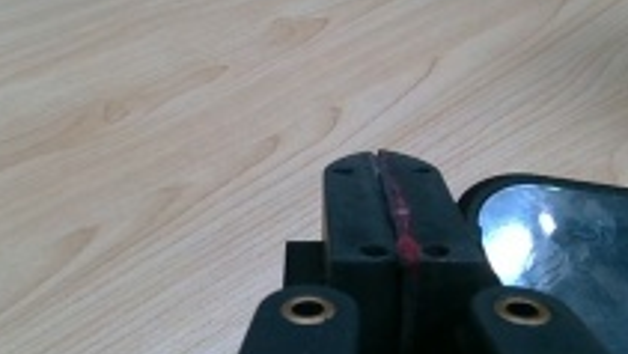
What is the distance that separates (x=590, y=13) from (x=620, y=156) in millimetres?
123

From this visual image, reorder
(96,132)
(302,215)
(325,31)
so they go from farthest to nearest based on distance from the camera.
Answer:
(325,31) > (96,132) > (302,215)

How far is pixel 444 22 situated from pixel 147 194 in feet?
0.620

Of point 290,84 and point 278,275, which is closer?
point 278,275

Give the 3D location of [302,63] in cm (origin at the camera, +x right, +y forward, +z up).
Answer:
(-0.6, 31.5, 5.5)

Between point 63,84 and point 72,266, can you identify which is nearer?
point 72,266

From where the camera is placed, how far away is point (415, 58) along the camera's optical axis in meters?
0.321

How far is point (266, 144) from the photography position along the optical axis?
27.1 cm

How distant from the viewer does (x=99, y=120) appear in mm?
279

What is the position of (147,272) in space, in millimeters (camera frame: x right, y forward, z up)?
(-57, 222, -33)

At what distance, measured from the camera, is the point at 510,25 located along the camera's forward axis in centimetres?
34.7

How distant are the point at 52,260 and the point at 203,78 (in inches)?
4.55

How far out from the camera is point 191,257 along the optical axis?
0.747ft

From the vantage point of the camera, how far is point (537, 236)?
0.111 meters

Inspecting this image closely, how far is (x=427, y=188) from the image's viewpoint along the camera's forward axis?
0.323ft

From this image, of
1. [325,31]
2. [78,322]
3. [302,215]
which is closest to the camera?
[78,322]

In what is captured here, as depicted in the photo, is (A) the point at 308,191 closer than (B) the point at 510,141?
Yes

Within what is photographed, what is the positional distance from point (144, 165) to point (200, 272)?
0.198 ft

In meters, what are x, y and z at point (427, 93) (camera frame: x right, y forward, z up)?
(0.053, 0.301, 0.039)

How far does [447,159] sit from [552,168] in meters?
0.043

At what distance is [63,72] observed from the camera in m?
0.303

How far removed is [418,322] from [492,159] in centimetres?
20.1

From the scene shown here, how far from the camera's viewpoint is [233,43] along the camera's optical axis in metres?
0.325
